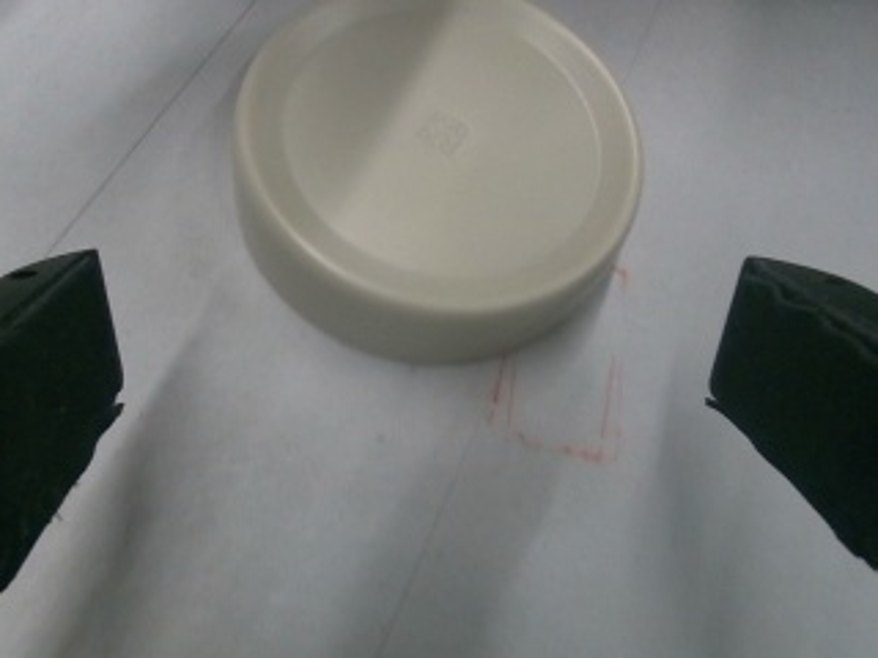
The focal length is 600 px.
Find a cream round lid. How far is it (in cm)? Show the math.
Position in the image: (437, 171)
Edges: (237, 182), (640, 182)
Apparent size = 640 − 237 = 403 px
Actual size ≈ 7.9 cm
Distance from the camera = focal length × actual size ÷ apparent size = 600 × 7.9 ÷ 403 = 11.8 cm
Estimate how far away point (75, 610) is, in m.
0.098
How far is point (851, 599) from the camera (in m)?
0.116
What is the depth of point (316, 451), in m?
0.112
